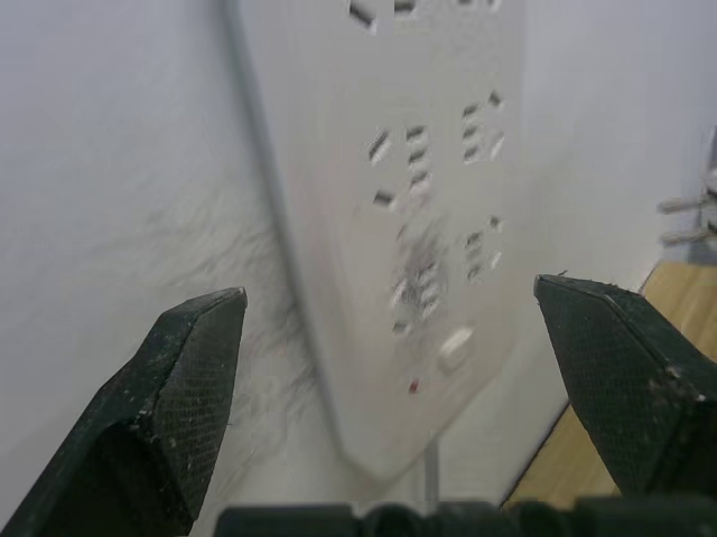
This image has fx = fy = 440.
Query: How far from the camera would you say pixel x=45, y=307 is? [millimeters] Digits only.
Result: 91
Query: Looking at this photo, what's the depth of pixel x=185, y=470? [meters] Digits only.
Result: 0.068
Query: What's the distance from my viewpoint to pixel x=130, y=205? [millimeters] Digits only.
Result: 97
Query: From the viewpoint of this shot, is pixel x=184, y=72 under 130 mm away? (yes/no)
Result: Yes.
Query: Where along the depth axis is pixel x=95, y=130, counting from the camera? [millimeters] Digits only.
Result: 89
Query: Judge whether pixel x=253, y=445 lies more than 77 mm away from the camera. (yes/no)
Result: Yes.
